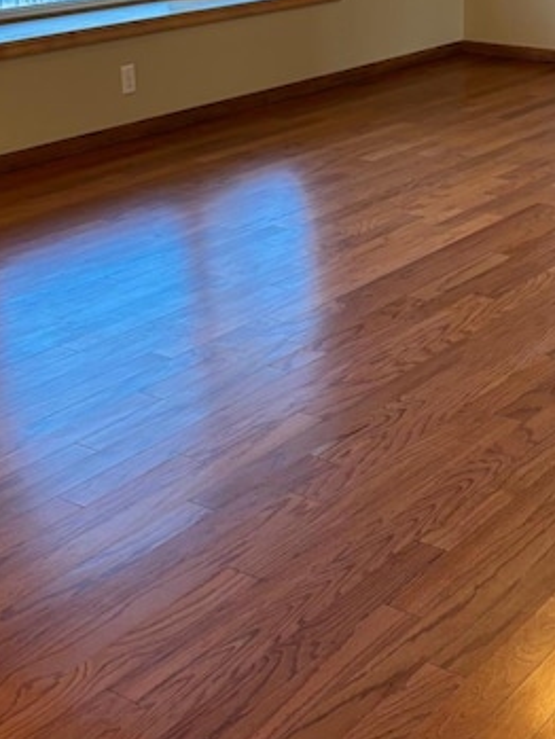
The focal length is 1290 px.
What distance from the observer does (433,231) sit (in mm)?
4026

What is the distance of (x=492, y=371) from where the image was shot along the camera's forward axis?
10.1ft

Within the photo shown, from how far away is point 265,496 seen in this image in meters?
2.58

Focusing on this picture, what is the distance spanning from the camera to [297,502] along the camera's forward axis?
8.37 feet

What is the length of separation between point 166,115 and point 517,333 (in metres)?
2.56

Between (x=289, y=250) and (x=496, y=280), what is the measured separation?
0.66 m

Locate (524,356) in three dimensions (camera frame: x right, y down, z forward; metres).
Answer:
(0.60, -0.03, 3.13)

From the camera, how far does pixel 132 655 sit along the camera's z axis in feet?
7.05

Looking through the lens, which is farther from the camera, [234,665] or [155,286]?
[155,286]

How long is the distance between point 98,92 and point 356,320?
2.15 m

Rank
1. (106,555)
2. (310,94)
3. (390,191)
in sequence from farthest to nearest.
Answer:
1. (310,94)
2. (390,191)
3. (106,555)

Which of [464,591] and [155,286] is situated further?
[155,286]

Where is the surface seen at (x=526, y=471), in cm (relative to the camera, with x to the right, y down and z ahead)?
(50, 20, 263)

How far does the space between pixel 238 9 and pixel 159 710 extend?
406 centimetres

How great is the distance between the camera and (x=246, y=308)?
3.50 meters

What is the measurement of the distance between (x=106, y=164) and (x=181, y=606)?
295 centimetres

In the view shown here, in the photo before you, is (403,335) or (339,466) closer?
(339,466)

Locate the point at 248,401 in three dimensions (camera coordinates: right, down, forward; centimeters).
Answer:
(-6, 7, 297)

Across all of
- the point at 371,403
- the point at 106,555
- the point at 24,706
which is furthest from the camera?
the point at 371,403

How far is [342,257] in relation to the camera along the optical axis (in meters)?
3.84

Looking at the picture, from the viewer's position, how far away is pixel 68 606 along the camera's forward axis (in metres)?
2.28

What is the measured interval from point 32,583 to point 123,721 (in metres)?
0.42

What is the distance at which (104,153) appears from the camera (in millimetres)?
5073
